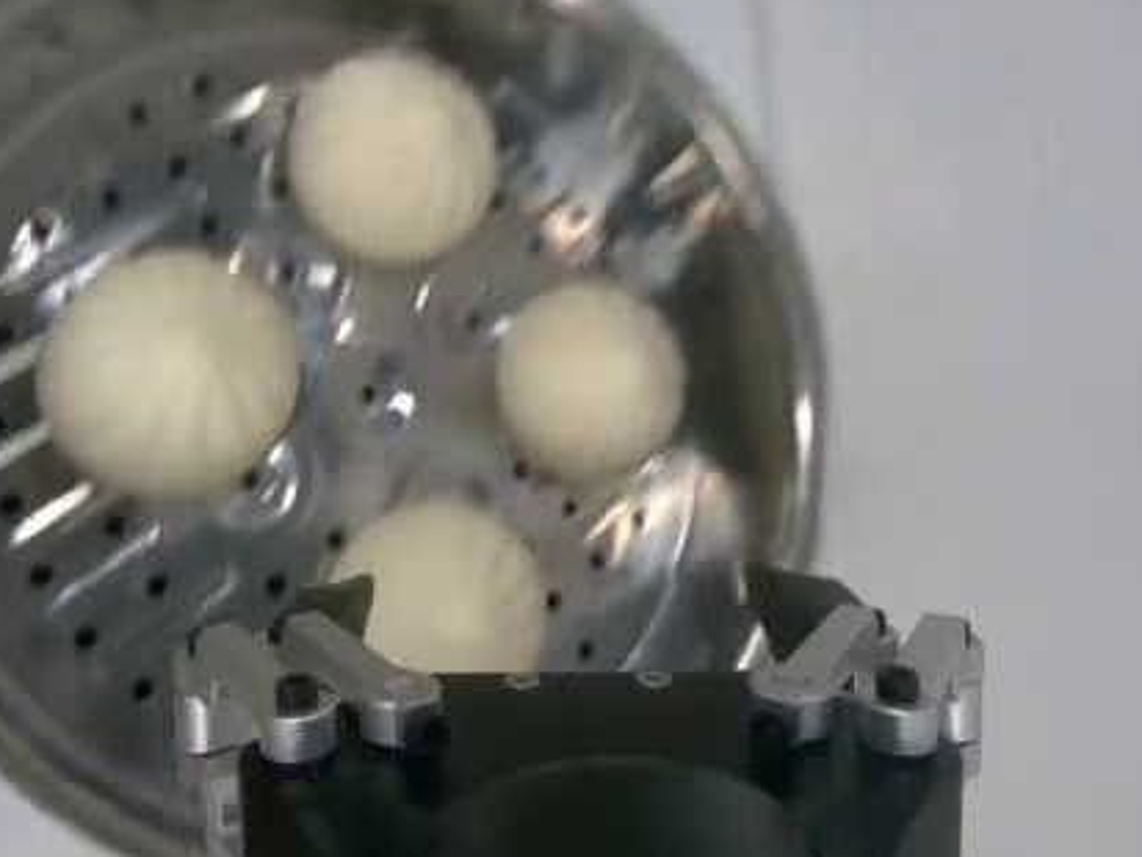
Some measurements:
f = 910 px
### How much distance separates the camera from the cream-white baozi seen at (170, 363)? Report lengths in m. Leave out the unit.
0.260

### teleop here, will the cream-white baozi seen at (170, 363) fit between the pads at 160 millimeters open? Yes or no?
Yes.

